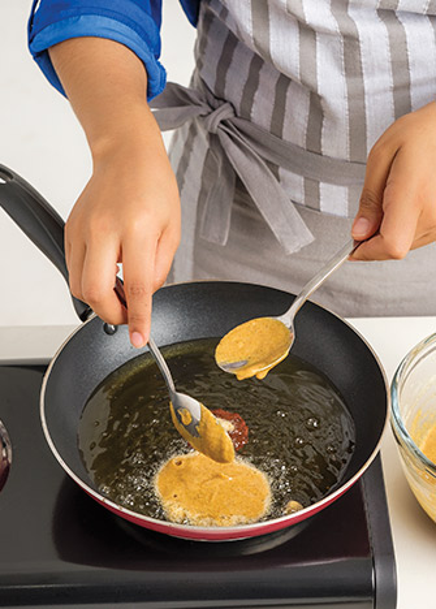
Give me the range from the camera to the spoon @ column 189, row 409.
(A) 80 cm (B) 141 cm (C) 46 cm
(A) 80 cm
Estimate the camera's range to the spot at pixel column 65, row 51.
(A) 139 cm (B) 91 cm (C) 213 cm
(B) 91 cm
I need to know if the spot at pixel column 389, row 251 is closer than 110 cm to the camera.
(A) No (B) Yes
(B) Yes
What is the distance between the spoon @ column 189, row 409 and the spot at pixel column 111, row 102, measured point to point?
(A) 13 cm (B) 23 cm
(B) 23 cm
